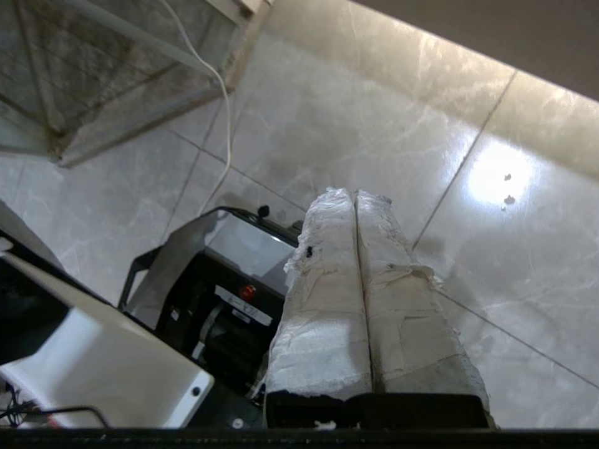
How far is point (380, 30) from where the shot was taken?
86.9 centimetres

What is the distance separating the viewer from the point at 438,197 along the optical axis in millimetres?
835

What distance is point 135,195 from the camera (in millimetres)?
1147

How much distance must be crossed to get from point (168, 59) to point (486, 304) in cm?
96.3

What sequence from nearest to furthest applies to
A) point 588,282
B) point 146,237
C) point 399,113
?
point 588,282 < point 399,113 < point 146,237

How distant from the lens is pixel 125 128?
43.36 inches

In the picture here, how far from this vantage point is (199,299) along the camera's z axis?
79.1 cm

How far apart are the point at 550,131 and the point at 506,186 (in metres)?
0.13

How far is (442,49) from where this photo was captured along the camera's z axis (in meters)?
0.82

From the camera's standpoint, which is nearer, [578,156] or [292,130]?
[578,156]

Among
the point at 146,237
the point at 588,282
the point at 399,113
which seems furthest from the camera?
the point at 146,237

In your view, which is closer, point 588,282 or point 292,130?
point 588,282

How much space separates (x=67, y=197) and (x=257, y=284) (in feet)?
2.70

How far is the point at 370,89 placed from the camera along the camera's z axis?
34.71 inches

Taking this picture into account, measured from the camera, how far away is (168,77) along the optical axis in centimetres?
106.5

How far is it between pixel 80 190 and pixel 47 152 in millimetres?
134

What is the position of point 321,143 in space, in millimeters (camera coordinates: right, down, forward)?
(51, -184, 931)

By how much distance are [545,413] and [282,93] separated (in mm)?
876

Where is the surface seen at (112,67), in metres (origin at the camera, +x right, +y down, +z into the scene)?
(-0.506, -0.428, 1.131)

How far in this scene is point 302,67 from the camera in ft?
3.09

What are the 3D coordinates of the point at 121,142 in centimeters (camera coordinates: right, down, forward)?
(-49.0, -22.6, 114.9)

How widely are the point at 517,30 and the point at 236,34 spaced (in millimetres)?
662

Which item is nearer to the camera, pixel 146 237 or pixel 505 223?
pixel 505 223
